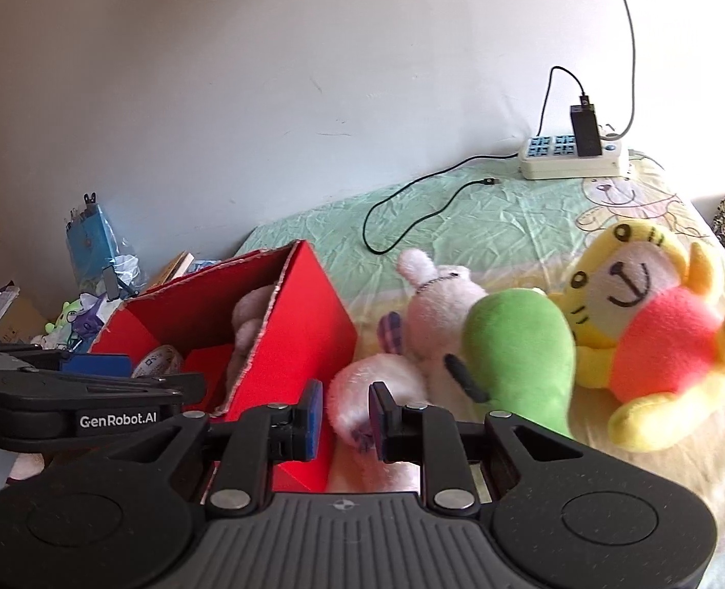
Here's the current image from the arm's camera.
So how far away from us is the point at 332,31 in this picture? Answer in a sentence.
The point at 332,31 is at a depth of 51.0 centimetres.
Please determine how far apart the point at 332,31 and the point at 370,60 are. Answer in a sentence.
The Euclidean distance from the point at 332,31 to the point at 370,60 measures 8.1 centimetres.
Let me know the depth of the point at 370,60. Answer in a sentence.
In camera coordinates, the point at 370,60 has a depth of 53.6 centimetres.
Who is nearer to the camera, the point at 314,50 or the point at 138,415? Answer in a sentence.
In the depth comparison of the point at 314,50 and the point at 138,415, the closer one is the point at 138,415.
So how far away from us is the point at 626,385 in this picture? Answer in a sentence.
Seen from the camera, the point at 626,385 lies at a depth of 20.4 centimetres.
